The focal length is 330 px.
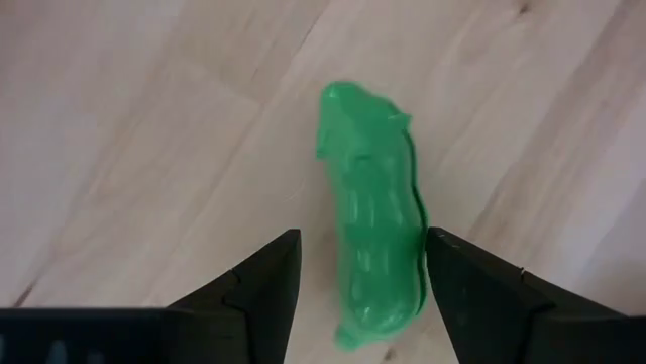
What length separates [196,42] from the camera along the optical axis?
0.122 m

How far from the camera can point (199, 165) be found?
4.77 inches

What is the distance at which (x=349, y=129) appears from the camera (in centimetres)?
10.3

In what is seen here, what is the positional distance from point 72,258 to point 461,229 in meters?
0.145

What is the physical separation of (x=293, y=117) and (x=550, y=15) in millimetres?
104

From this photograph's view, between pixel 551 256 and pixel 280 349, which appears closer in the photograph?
pixel 280 349

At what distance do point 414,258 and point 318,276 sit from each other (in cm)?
3.8

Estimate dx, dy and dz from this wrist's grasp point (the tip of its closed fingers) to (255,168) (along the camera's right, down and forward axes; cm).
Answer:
(-3.6, -2.5, 1.2)

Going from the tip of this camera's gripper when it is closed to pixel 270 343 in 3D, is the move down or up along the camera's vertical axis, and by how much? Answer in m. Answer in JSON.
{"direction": "down", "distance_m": 0.017}

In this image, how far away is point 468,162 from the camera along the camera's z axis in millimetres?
123

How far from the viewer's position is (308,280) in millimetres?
121

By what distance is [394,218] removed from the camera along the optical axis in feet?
0.329

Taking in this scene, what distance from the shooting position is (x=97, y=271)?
0.392 feet

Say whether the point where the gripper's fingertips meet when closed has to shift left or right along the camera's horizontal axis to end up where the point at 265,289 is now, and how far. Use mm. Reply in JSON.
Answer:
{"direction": "left", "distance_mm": 23}

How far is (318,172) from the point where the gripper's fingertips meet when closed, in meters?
0.030

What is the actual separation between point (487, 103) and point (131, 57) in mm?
135

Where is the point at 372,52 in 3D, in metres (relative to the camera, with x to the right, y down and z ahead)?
(0.018, -0.050, 0.123)

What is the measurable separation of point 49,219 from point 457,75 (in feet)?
0.529

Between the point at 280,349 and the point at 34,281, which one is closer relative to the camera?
the point at 280,349

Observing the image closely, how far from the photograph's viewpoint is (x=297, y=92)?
0.402 ft

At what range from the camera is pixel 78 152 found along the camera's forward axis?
4.72 inches

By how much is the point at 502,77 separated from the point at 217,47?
0.108 m

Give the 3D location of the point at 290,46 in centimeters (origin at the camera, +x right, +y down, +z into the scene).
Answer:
(-1.4, -5.3, 12.3)

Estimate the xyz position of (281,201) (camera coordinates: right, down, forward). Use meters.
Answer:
(-0.017, 0.006, 0.121)
